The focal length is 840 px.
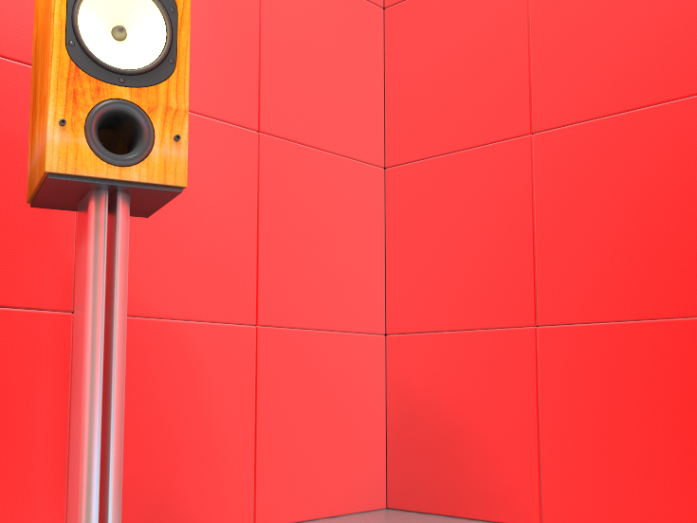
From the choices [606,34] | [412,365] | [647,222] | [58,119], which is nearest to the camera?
[58,119]

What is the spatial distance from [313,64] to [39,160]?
4.05 feet

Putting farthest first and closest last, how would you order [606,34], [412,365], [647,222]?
1. [412,365]
2. [606,34]
3. [647,222]

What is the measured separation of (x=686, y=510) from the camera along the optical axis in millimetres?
1820

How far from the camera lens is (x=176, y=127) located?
1.27m

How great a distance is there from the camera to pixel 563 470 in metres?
2.03

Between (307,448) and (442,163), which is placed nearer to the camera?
(307,448)

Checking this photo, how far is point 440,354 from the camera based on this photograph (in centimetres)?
232

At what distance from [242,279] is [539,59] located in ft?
3.14

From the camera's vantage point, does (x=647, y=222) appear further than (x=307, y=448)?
No

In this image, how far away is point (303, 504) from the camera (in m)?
2.15

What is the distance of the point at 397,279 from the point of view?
2452mm

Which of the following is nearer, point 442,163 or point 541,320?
point 541,320

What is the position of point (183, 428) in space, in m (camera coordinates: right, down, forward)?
(-0.38, 0.38, 1.90)

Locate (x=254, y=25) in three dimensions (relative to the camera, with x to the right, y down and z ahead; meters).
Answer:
(-0.24, -0.61, 2.20)

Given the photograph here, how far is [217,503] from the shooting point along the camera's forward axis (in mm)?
1952

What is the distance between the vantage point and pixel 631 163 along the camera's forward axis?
2.00m

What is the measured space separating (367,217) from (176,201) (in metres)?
0.67

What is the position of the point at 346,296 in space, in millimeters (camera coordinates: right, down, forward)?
(-5, 97, 2353)

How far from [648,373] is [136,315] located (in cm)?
116

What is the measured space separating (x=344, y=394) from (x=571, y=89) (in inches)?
39.1

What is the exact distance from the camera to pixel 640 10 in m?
2.04

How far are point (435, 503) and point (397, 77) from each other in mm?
1244
